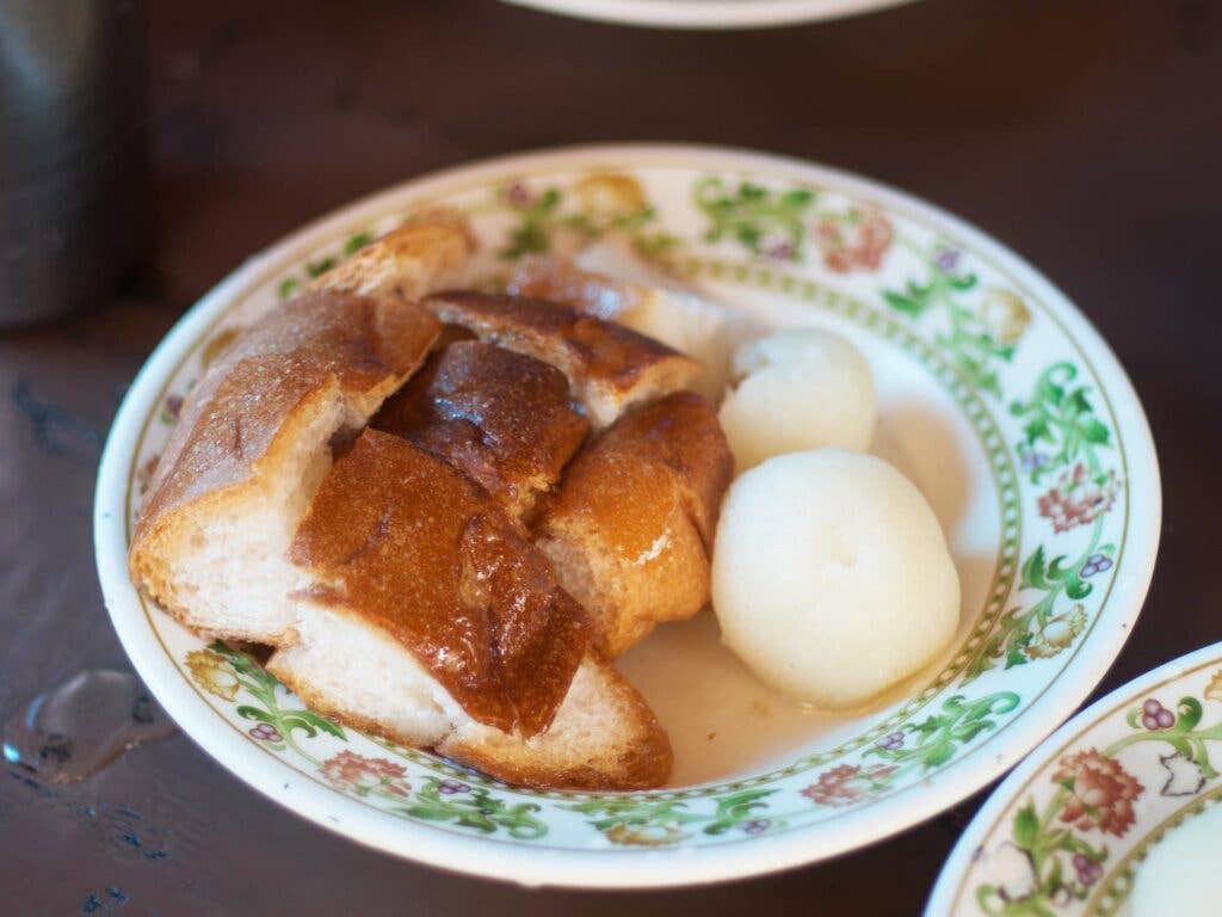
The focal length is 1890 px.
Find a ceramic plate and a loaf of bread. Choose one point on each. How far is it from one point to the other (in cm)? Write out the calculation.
Ceramic plate: at (733, 742), depth ≈ 33.9 cm
Loaf of bread: at (442, 514), depth ≈ 32.0 cm
Offset across the image ≈ 6.5 cm
Depth offset = 33.9 - 32.0 = 1.9 cm
Total distance = √(offset across the image² + depth offset²) = √(6.5² + 1.9²) = 6.8 cm
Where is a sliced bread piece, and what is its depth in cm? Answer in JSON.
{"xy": [456, 628], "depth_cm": 31.4}
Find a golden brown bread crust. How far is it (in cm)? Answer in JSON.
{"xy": [281, 391], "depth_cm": 33.1}
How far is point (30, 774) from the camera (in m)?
0.333
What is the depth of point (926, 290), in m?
0.403
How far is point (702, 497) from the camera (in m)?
0.348
